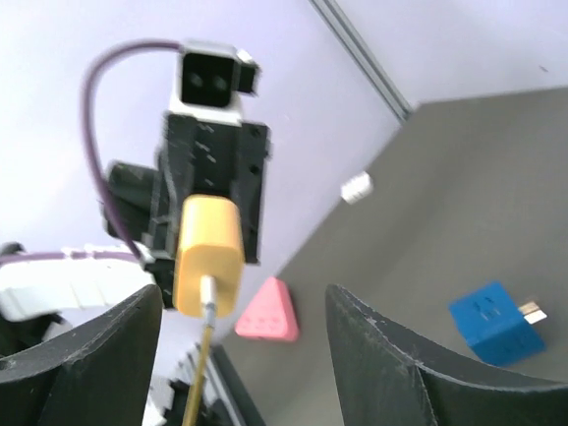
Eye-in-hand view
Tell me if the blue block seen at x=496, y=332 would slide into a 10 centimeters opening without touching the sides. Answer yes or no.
yes

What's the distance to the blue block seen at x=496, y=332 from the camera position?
37.6 centimeters

